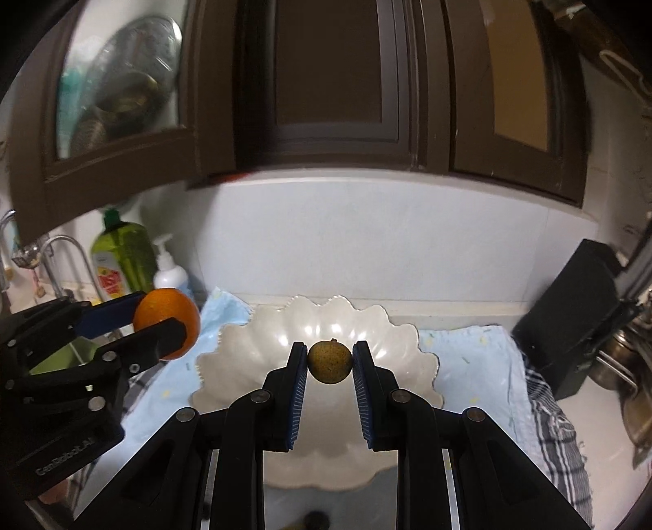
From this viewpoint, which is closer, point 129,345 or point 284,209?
point 129,345

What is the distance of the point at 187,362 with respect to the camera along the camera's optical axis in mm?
339

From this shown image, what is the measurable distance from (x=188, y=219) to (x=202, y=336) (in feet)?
0.652

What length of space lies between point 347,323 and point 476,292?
226mm

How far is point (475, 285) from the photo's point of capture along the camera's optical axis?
14.49 inches

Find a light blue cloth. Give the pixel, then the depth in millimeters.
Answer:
(477, 367), 314 millimeters

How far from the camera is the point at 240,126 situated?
1.317ft

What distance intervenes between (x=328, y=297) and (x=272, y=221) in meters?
0.148

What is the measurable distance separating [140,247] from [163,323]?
301 millimetres

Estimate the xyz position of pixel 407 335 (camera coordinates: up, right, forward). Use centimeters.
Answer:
(-7.3, 10.4, 31.7)

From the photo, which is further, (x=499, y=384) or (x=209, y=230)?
(x=209, y=230)

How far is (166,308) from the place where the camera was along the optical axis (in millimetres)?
117

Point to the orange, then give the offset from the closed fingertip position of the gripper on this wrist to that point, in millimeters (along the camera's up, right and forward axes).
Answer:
[169,312], offset (19, -89, -12)

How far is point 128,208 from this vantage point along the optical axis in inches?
13.48

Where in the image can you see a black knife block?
(571, 310)

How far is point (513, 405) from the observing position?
0.817 feet

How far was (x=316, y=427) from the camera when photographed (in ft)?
0.846

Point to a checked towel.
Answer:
(558, 432)

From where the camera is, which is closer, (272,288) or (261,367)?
(261,367)

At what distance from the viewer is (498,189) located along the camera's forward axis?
31.5cm

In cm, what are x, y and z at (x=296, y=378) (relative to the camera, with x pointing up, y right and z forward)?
(-3.8, -1.3, 9.2)

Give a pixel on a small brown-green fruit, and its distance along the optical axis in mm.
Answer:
(329, 363), 111 mm
